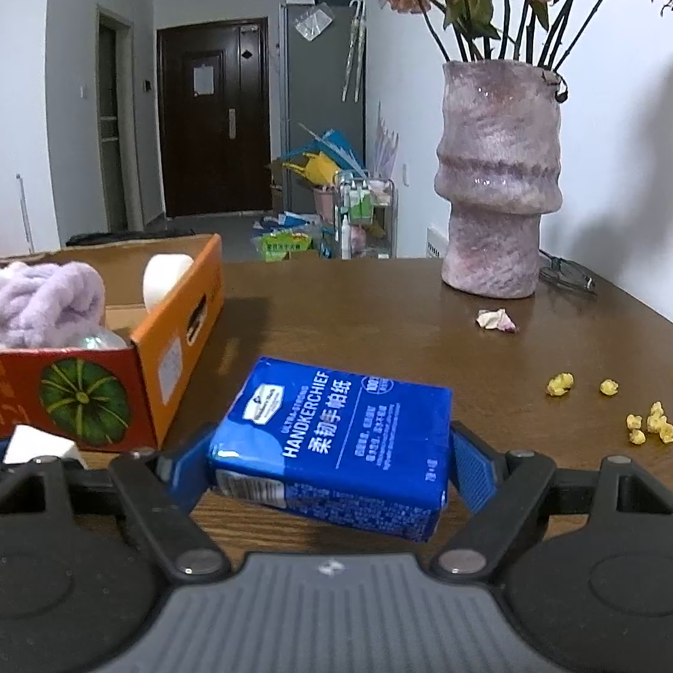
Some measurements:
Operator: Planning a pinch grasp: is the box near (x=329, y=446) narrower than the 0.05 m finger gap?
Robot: No.
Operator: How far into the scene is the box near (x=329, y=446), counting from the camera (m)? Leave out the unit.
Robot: 0.122
